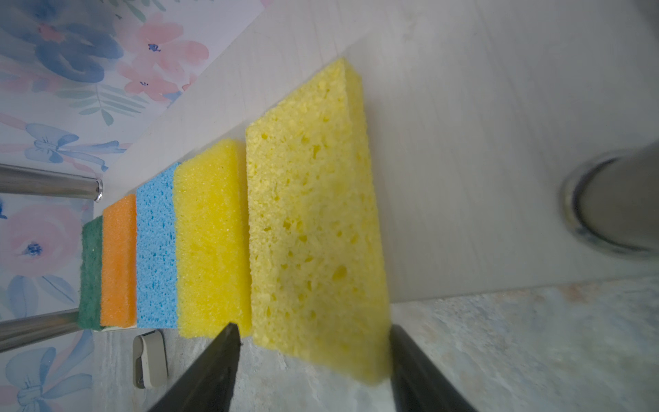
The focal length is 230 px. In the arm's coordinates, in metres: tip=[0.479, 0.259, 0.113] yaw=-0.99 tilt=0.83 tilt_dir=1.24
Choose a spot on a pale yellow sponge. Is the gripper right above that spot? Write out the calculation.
Pale yellow sponge: pixel (319, 278)
Where the gripper would land: (313, 335)
Error right in the picture ≈ 0.004 m
Error up in the picture ≈ 0.022 m
Picture right, in the arm's axes = (cos(yaw), sin(yaw)) = (cos(-0.99), sin(-0.99)) = (0.549, -0.836)
Picture up, in the arm's axes = (-sin(yaw), cos(yaw)) = (0.836, 0.549)
Move = error right × picture right + error up × picture up = 0.004 × (0.549, -0.836) + 0.022 × (0.836, 0.549) = (0.021, 0.009) m
Goal = tip + move = (0.479, 0.259) + (0.021, 0.009) = (0.500, 0.268) m
Distance to move = √(0.021² + 0.009²) = 0.023 m
Lined up (within 0.02 m)? 0.023 ≥ 0.02, so no
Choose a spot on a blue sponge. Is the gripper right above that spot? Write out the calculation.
Blue sponge: pixel (156, 232)
Where the gripper would land: (313, 335)
Error right in the picture ≈ -0.163 m
Error up in the picture ≈ 0.046 m
Picture right, in the arm's axes = (cos(yaw), sin(yaw)) = (cos(-0.99), sin(-0.99)) = (0.549, -0.836)
Picture up, in the arm's axes = (-sin(yaw), cos(yaw)) = (0.836, 0.549)
Move = error right × picture right + error up × picture up = -0.163 × (0.549, -0.836) + 0.046 × (0.836, 0.549) = (-0.051, 0.162) m
Goal = tip + move = (0.479, 0.259) + (-0.051, 0.162) = (0.428, 0.421) m
Distance to move = √((-0.051)² + 0.162²) = 0.170 m
Lined up (within 0.02 m)? 0.170 ≥ 0.02, so no
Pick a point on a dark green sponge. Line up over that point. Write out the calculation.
Dark green sponge: pixel (92, 229)
Where the gripper would land: (313, 335)
Error right in the picture ≈ -0.311 m
Error up in the picture ≈ 0.055 m
Picture right, in the arm's axes = (cos(yaw), sin(yaw)) = (cos(-0.99), sin(-0.99)) = (0.549, -0.836)
Picture up, in the arm's axes = (-sin(yaw), cos(yaw)) = (0.836, 0.549)
Move = error right × picture right + error up × picture up = -0.311 × (0.549, -0.836) + 0.055 × (0.836, 0.549) = (-0.125, 0.290) m
Goal = tip + move = (0.479, 0.259) + (-0.125, 0.290) = (0.354, 0.549) m
Distance to move = √((-0.125)² + 0.290²) = 0.316 m
Lined up before the move (within 0.02 m)? 0.316 ≥ 0.02, so no
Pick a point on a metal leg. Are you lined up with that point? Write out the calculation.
Metal leg: pixel (46, 186)
Where the gripper would land: (313, 335)
Error right in the picture ≈ -0.374 m
Error up in the picture ≈ 0.106 m
Picture right, in the arm's axes = (cos(yaw), sin(yaw)) = (cos(-0.99), sin(-0.99)) = (0.549, -0.836)
Picture up, in the arm's axes = (-sin(yaw), cos(yaw)) = (0.836, 0.549)
Move = error right × picture right + error up × picture up = -0.374 × (0.549, -0.836) + 0.106 × (0.836, 0.549) = (-0.117, 0.371) m
Goal = tip + move = (0.479, 0.259) + (-0.117, 0.371) = (0.362, 0.630) m
Distance to move = √((-0.117)² + 0.371²) = 0.389 m
Lined up (within 0.02 m)? 0.389 ≥ 0.02, so no
